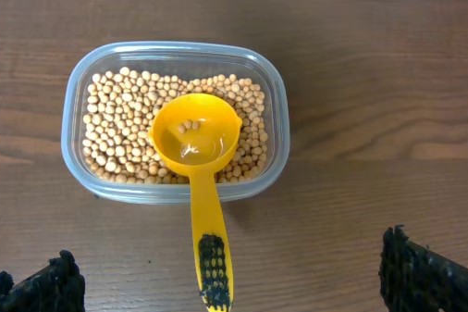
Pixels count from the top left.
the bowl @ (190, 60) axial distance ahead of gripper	7 inches
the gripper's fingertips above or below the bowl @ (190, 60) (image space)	below
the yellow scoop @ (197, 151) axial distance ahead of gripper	6 inches
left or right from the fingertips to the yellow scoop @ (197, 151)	left
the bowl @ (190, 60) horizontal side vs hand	left
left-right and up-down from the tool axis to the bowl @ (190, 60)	1 inch to the left; 2 inches up
